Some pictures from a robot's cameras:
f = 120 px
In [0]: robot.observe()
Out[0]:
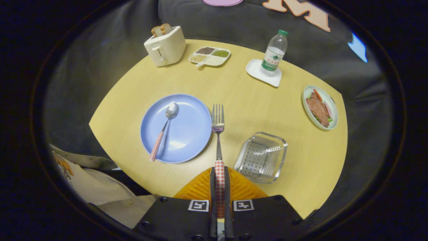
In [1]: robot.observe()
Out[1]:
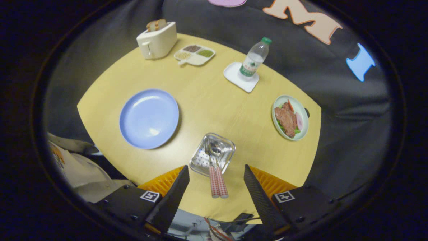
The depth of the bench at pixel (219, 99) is thirty-nine centimetres.
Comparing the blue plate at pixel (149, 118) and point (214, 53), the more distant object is point (214, 53).
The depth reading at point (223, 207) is twenty-eight centimetres.
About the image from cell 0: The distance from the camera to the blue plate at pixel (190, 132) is thirty-one centimetres.
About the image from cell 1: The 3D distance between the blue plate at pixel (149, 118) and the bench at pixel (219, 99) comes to twenty-four centimetres.
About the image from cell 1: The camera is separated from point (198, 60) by forty-three centimetres.
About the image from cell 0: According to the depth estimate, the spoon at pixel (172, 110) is thirty-three centimetres from the camera.
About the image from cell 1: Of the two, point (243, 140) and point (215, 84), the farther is point (215, 84).
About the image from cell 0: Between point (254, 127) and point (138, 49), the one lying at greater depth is point (138, 49).
